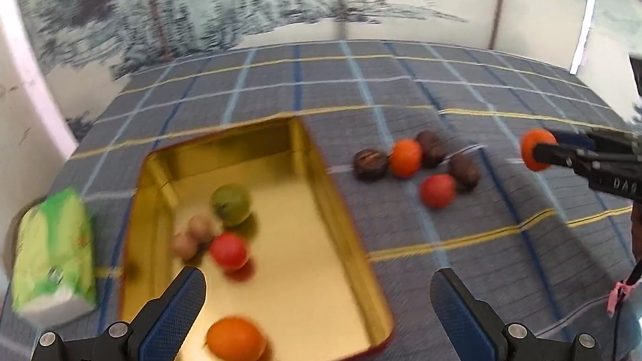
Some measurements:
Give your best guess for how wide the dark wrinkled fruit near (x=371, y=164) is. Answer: 0.036 meters.
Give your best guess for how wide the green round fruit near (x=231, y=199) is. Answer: 0.035 meters.
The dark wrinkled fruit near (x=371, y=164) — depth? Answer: 0.285 meters.
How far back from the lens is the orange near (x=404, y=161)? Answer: 0.274 meters.
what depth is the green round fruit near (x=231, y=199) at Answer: 0.242 meters.
